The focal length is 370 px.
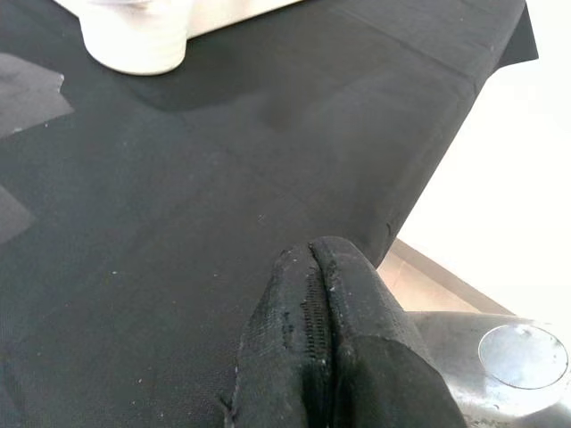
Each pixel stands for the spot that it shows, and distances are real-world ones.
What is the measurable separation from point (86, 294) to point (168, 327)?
0.130ft

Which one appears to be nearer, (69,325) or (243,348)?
(243,348)

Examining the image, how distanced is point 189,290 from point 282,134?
0.446ft

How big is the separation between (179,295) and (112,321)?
0.030m

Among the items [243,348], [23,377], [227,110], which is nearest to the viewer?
[243,348]

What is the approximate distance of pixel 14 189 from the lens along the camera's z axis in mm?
190

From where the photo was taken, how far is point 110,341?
0.156 metres

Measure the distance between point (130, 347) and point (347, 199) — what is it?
0.505 ft

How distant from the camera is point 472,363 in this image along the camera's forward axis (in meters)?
0.284

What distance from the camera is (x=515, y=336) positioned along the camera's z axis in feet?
0.945

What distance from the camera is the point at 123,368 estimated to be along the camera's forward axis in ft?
0.496

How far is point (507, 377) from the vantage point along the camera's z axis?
27.1 centimetres

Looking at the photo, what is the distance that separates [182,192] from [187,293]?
0.207 ft

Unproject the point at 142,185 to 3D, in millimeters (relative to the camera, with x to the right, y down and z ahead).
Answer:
(-79, -18, 208)

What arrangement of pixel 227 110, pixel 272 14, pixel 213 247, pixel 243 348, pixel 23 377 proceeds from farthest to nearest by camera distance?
pixel 272 14 > pixel 227 110 > pixel 213 247 > pixel 23 377 > pixel 243 348

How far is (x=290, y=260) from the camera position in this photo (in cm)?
8.3

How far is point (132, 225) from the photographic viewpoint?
0.192 meters

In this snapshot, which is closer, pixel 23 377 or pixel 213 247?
pixel 23 377

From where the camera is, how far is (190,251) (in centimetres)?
19.1

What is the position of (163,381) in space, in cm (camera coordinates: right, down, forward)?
(-4.9, 6.7, 15.1)

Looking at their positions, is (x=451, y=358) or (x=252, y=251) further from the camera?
(x=451, y=358)

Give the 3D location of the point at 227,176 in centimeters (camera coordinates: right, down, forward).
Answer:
(-3.4, -2.5, 22.8)

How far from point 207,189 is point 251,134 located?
6.0 cm
